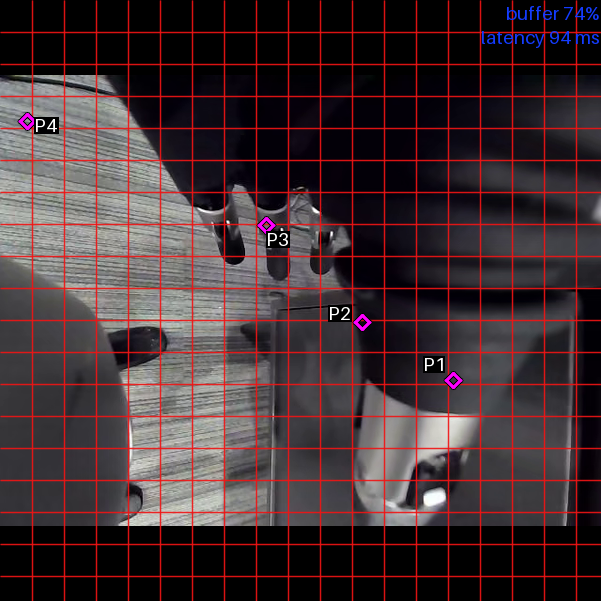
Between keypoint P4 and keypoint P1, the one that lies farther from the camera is keypoint P4.
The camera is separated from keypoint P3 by 13.8cm.
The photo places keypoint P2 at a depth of 8.2cm.
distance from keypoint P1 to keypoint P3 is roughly 10.6cm
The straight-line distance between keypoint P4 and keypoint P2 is 67.1cm.
